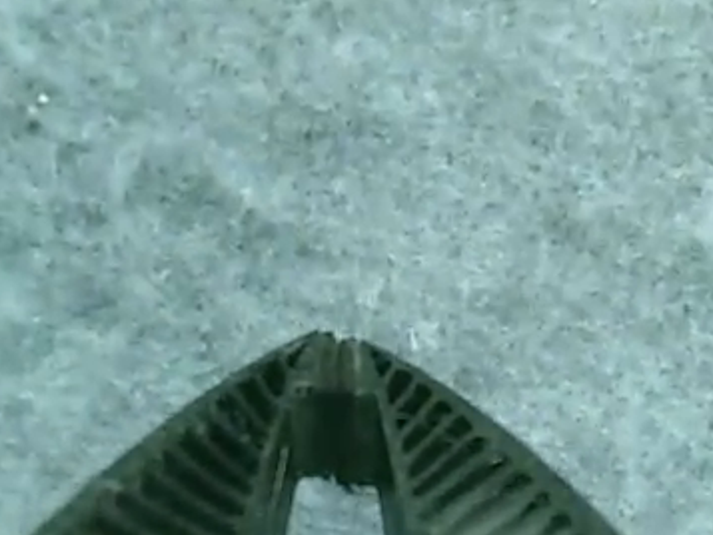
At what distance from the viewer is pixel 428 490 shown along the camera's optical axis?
9.8 cm

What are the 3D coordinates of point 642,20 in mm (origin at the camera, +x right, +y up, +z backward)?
(47, 41, -145)

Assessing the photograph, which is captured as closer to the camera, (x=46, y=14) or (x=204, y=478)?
(x=204, y=478)

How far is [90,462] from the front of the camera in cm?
13.5

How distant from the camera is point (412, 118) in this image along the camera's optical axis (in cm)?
14.0

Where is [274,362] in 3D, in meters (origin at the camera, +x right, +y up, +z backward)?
(-0.011, -0.012, -0.118)

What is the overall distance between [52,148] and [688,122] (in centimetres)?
10.1

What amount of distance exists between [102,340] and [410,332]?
46 millimetres

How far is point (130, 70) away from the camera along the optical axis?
0.135 metres

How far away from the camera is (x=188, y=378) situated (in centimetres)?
13.7

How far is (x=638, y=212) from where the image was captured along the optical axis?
0.145 meters

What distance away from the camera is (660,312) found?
5.73 inches

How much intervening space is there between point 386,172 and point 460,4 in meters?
0.030

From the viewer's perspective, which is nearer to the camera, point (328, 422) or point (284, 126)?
point (328, 422)

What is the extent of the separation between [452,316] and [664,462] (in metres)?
0.042

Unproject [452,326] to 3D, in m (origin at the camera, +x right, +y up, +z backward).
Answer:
(0.015, -0.009, -0.141)

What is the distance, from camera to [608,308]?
0.144 metres

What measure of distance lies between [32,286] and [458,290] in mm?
63

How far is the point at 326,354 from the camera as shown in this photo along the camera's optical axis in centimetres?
12.1

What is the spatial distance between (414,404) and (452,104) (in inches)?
2.02

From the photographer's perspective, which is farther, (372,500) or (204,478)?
(372,500)
